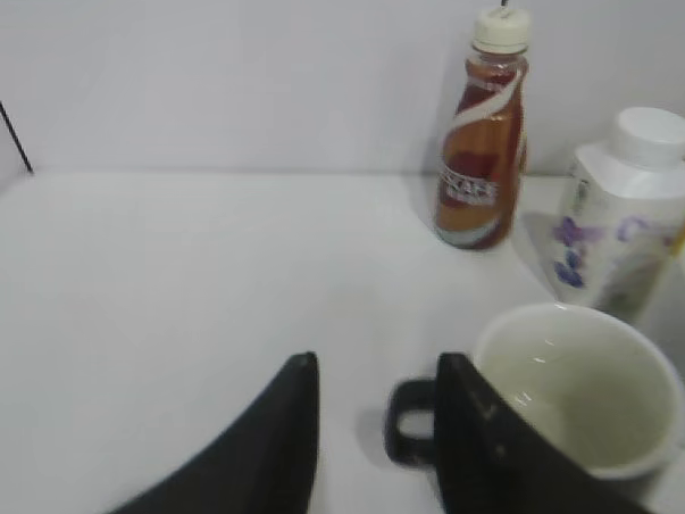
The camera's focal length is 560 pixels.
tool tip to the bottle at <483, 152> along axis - 25 centimeters
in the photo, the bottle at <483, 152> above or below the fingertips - above
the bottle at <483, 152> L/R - right
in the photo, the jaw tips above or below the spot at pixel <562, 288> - below
